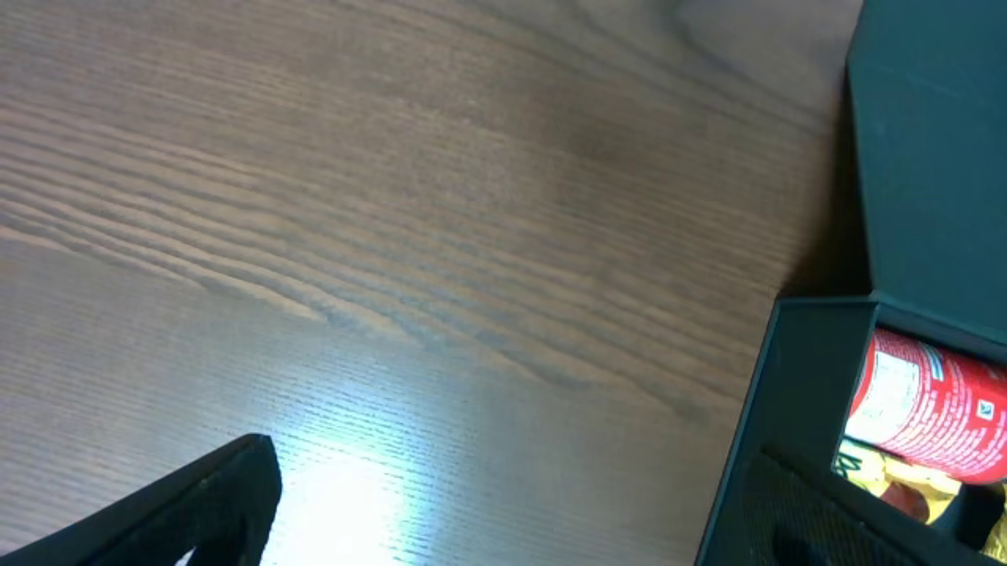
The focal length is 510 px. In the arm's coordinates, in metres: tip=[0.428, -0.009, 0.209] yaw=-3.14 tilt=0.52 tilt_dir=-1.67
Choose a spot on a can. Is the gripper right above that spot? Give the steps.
Can: at (929, 411)
Where the gripper would land: (483, 360)
Gap right in the image ≈ 0.219 m
Gap up in the image ≈ -0.017 m
Image right, in the arm's axes = (cos(yaw), sin(yaw)) = (cos(-3.14), sin(-3.14)) = (-1.000, -0.002)
Image up, in the arm's axes = (-sin(yaw), cos(yaw)) = (0.002, -1.000)
Move = gap right · image right + gap up · image up = 0.219 · (-1.000, -0.002) + (-0.017) · (0.002, -1.000) = (-0.219, 0.017) m
Goal = tip + move = (0.428, -0.009) + (-0.219, 0.017) = (0.209, 0.008) m
Length of the move = √((-0.219)² + 0.017²) = 0.220 m
Lined up (within 0.02 m)? 0.220 ≥ 0.02, so no
